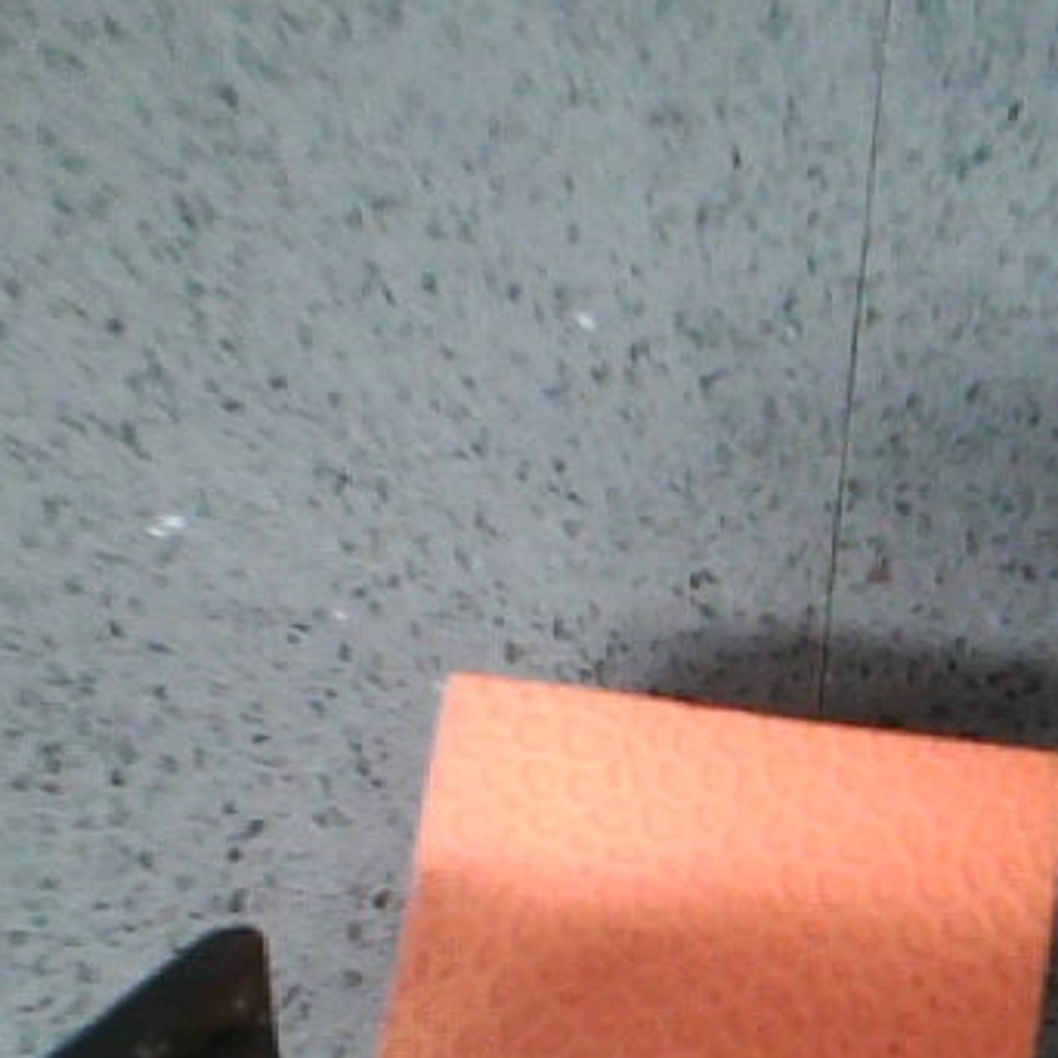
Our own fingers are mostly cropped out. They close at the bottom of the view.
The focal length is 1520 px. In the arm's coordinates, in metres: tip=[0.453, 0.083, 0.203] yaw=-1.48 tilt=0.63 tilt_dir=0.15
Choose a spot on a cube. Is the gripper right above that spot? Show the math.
Cube: pixel (713, 1028)
Spot straight below the gripper: (796, 1024)
Offset right in the picture ≈ -0.008 m
Offset up in the picture ≈ 0.000 m
Picture right, in the arm's axes = (cos(yaw), sin(yaw)) = (cos(-1.48), sin(-1.48)) = (0.091, -0.996)
Picture up, in the arm's axes = (-sin(yaw), cos(yaw)) = (0.996, 0.091)
Move = offset right · picture right + offset up · picture up = -0.008 · (0.091, -0.996) + 0.000 · (0.996, 0.091) = (-0.001, 0.008) m
Goal = tip + move = (0.453, 0.083) + (-0.001, 0.008) = (0.452, 0.091) m
Distance to move = √((-0.001)² + 0.008²) = 0.008 m
Lined up (within 0.02 m)? 0.008 < 0.02, so yes
